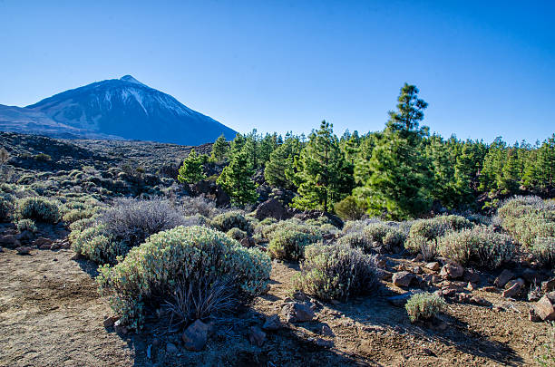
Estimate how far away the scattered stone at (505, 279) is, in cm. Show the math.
Opposite edges: (511, 270), (495, 286)
Actual size ≈ 32.0 cm
Size in pixels = √((511 - 495)² + (286 - 270)²) = 23 px
Focal length ≈ 280 px
Distance = focal length × actual size / size in pixels = 280 × 32.0 / 23 = 389.6 cm
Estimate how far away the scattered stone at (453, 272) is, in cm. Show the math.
Opposite edges: (440, 271), (464, 271)
Actual size ≈ 38.0 cm
Size in pixels = 464 - 440 = 24 px
Distance = focal length × actual size / size in pixels = 280 × 38.0 / 24 = 443.3 cm
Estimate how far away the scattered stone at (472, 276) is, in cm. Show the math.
Opposite edges: (463, 277), (479, 277)
Actual size ≈ 25.3 cm
Size in pixels = 479 - 463 = 16 px
Distance = focal length × actual size / size in pixels = 280 × 25.3 / 16 = 442.8 cm
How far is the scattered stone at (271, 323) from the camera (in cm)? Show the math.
Opposite edges: (262, 325), (281, 325)
Actual size ≈ 20.1 cm
Size in pixels = 281 - 262 = 19 px
Distance = focal length × actual size / size in pixels = 280 × 20.1 / 19 = 296.2 cm
